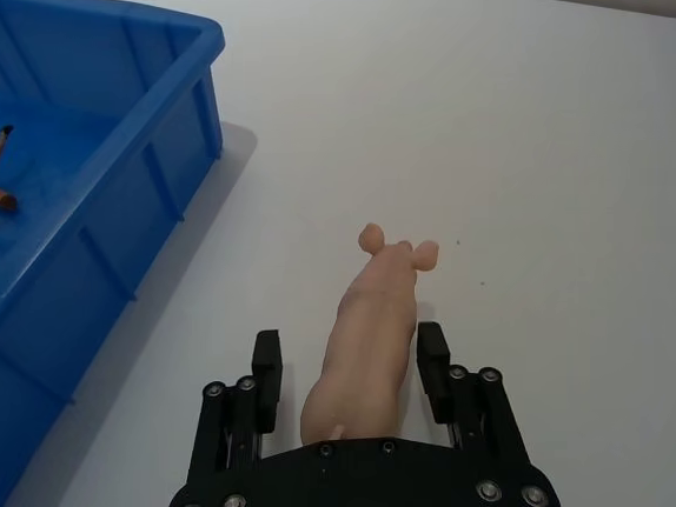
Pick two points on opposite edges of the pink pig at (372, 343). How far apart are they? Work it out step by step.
Physical size ≈ 2.6 cm
Edge pixels: (332, 331), (408, 354)
Size in the image = √((408 − 332)² + (354 − 331)²) = 79 px
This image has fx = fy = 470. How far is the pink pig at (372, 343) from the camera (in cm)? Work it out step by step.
Distance = focal length × physical size / size in the image = 470 × 2.6 / 79 = 15.5 cm
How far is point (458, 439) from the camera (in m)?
0.110
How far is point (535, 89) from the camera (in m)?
0.319
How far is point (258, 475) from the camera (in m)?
0.092
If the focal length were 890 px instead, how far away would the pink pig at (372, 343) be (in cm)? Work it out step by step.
Distance = focal length × physical size / size in the image = 890 × 2.6 / 79 = 29.3 cm
